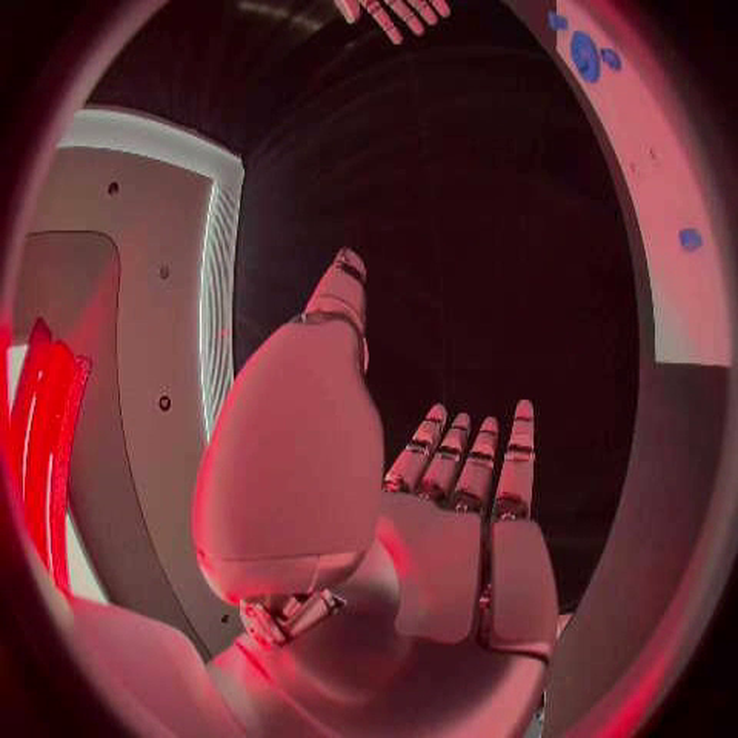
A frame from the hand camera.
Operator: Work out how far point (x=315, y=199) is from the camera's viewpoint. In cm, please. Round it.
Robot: Depth: 73 cm.
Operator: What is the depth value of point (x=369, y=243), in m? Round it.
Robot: About 0.63 m from the camera.
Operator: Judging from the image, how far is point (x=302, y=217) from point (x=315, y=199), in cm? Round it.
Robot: 9 cm or so.
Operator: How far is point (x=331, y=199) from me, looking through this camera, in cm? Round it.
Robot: It's about 69 cm away.
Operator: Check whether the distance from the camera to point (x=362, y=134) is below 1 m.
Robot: yes
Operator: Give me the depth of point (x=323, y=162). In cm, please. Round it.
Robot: Roughly 70 cm.
